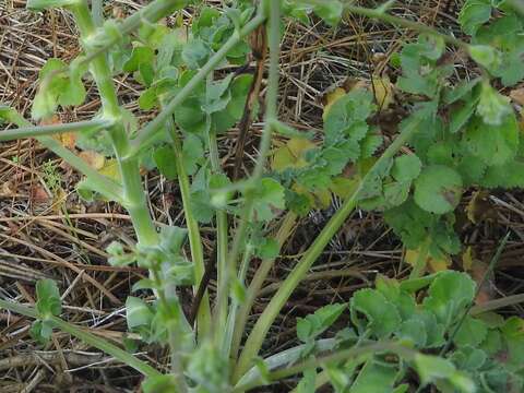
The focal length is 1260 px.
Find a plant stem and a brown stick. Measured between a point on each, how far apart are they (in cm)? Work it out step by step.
Plant stem: at (311, 259), depth ≈ 108.4 cm
Brown stick: at (251, 96), depth ≈ 104.5 cm
Gap in the image plane ≈ 14.6 cm
Depth gap = 108.4 − 104.5 = 3.9 cm
Straight-line distance = √(gap in the image plane² + depth gap²) = √(14.6² + 3.9²) = 15.1 cm
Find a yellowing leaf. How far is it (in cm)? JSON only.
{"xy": [428, 262], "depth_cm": 110.7}
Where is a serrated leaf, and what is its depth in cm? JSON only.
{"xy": [492, 140], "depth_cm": 99.5}
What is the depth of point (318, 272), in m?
1.19
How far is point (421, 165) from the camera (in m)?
1.04
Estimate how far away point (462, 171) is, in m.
1.05
